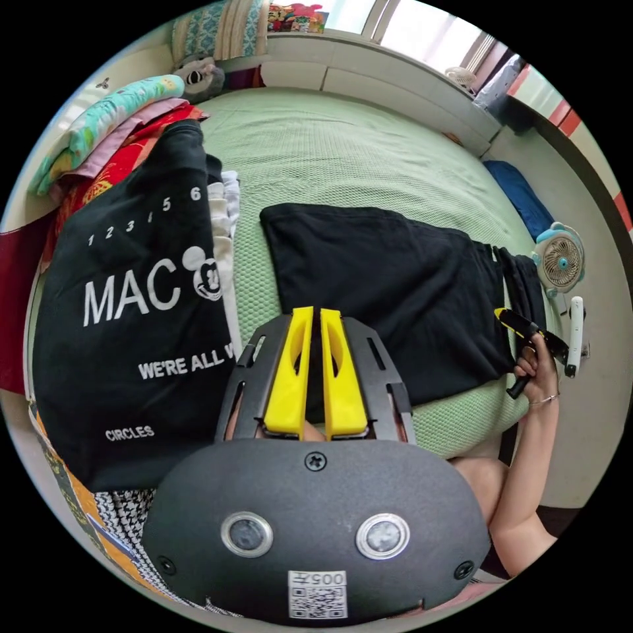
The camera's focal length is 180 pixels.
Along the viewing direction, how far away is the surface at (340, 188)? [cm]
About 34.0 cm.
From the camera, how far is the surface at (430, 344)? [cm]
Roughly 30.8 cm.
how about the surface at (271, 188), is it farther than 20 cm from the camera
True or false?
True.
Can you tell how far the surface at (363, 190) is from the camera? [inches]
The surface at (363, 190) sits about 13.9 in away.
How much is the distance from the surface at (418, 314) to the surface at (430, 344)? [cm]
Around 6.2 cm, point to point.
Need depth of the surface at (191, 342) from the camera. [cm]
The camera is 14.4 cm from the surface at (191, 342).
